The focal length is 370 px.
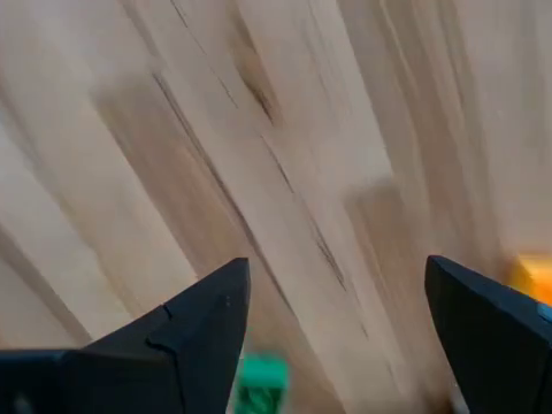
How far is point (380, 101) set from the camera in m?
0.19

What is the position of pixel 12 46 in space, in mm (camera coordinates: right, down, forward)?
(-128, -78, 191)

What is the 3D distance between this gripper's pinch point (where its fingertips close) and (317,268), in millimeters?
126

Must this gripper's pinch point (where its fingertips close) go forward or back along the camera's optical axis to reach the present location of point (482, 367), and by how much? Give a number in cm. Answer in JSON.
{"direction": "back", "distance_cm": 3.4}

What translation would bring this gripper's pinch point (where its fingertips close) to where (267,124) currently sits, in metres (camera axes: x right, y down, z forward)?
(-0.023, -0.063, 0.091)

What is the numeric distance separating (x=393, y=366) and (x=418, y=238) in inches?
4.09

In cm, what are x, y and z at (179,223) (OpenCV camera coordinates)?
(-5.6, 1.0, 22.4)

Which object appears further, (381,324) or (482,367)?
(381,324)

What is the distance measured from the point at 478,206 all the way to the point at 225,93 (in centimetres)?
15.8

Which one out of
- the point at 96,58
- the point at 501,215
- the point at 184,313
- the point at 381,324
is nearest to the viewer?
the point at 184,313

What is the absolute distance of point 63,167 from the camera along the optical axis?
213mm

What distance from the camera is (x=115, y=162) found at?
21.1 centimetres

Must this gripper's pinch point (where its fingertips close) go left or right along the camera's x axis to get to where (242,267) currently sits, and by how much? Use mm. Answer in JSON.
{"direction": "left", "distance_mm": 28}

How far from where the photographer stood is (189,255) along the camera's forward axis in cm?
23.2

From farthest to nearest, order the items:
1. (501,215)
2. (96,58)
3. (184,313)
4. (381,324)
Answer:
(381,324)
(501,215)
(96,58)
(184,313)

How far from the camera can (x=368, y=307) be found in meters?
0.24

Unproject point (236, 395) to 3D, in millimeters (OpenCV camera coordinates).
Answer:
(-26, 126, 250)

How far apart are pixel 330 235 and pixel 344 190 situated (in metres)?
0.03

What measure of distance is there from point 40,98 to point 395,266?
0.22m

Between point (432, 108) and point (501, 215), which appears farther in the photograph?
point (501, 215)

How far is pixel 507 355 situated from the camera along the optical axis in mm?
66

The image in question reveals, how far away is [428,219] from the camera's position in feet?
0.71

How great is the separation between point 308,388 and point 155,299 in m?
0.13

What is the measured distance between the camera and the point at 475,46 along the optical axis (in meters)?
0.18

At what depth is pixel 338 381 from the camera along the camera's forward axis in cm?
26.9

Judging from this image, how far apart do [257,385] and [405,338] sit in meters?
0.11

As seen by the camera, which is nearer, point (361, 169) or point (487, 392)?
point (487, 392)
